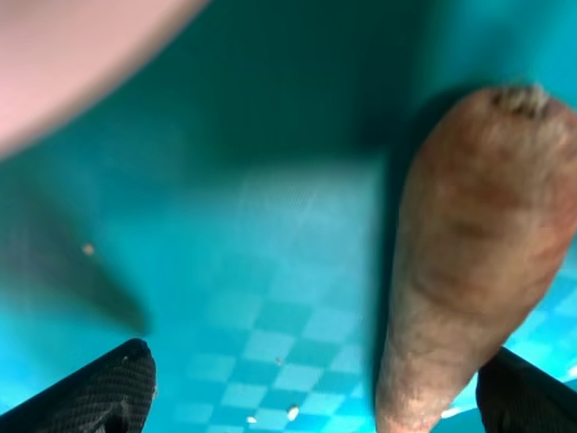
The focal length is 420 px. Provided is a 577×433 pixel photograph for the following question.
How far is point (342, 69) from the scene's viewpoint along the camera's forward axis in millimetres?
67

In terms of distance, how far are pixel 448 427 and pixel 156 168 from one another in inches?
5.16

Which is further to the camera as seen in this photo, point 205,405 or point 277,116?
point 205,405

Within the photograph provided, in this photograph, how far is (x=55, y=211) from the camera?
0.083m

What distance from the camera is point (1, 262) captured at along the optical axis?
9.1cm

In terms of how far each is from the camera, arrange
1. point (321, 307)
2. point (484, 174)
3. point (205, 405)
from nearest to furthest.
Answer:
point (484, 174) → point (321, 307) → point (205, 405)

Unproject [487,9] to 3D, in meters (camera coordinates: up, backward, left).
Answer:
(0.031, -0.061, -0.030)

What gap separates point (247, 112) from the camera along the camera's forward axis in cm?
7.1

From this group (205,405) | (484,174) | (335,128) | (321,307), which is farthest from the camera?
(205,405)

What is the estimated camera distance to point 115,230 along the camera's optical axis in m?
0.086

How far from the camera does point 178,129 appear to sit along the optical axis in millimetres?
73

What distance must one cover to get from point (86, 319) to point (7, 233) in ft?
0.091

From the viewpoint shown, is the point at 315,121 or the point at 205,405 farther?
the point at 205,405

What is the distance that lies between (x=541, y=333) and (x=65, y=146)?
0.124 m

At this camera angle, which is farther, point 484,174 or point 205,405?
point 205,405

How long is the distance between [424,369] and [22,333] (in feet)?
0.306

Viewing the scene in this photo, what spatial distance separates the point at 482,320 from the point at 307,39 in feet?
0.169

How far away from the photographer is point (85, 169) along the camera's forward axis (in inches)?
3.05

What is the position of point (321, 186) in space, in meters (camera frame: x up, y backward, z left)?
(0.006, -0.081, -0.006)

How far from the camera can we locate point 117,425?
3.32 inches

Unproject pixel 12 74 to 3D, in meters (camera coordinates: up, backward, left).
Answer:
(0.021, -0.065, 0.041)

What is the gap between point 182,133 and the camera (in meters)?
0.073
